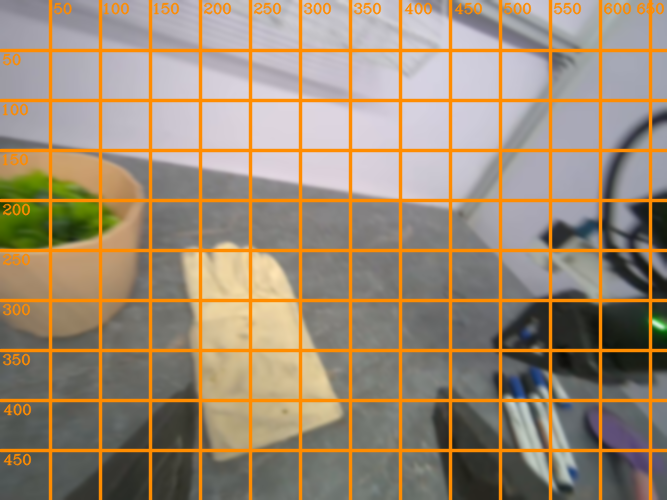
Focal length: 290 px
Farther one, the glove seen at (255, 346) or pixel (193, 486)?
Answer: The glove seen at (255, 346), I'd say.
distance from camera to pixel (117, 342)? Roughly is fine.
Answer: Depth: 28 cm.
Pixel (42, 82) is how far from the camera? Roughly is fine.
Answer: 41 cm.
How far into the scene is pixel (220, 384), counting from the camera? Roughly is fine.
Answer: Its depth is about 28 cm.
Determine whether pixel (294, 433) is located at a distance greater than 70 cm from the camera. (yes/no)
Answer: No.
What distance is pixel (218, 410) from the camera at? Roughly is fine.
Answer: 26 cm, roughly.
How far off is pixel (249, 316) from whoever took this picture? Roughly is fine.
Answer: Maybe 35 cm.
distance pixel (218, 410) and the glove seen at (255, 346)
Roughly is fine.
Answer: ~7 cm
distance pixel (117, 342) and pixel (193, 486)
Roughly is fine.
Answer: It's about 15 cm.
